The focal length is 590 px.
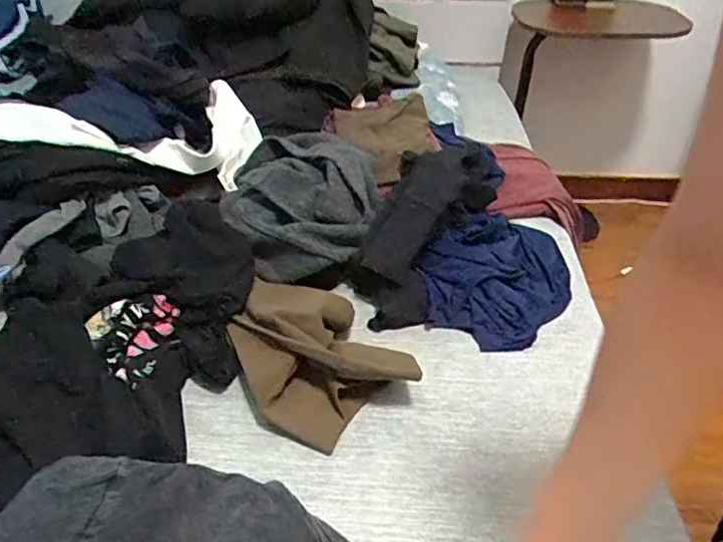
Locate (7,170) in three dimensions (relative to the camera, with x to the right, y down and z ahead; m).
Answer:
(-0.501, -0.142, 0.811)

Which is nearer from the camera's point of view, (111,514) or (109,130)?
(111,514)

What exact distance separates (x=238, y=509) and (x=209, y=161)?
0.617 meters

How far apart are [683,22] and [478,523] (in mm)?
1488

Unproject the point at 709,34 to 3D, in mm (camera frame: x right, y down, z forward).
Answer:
(951, -649, 1685)

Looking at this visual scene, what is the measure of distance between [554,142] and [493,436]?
120.6 cm

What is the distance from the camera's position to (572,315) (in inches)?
33.66

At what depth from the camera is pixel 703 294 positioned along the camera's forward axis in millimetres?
368

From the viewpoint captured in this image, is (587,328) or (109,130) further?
(109,130)

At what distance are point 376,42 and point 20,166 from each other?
740 millimetres

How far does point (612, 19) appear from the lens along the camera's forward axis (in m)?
1.520

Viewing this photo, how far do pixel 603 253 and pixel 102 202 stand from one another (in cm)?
135.5

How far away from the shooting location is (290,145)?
93.7 centimetres

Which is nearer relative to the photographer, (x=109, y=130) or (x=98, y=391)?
(x=98, y=391)

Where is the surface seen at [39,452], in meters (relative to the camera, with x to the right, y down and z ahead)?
(-0.348, 0.197, 0.620)

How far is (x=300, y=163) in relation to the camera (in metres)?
0.894

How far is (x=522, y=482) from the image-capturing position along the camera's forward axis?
0.621 meters

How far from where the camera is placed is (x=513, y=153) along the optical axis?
111.3 centimetres

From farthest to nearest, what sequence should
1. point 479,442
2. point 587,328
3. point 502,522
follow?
point 587,328 > point 479,442 > point 502,522

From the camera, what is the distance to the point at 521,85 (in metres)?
1.562

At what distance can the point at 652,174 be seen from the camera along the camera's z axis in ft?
5.820

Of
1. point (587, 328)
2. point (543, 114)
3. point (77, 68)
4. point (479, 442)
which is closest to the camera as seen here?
point (479, 442)

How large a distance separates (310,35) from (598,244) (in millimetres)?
1001
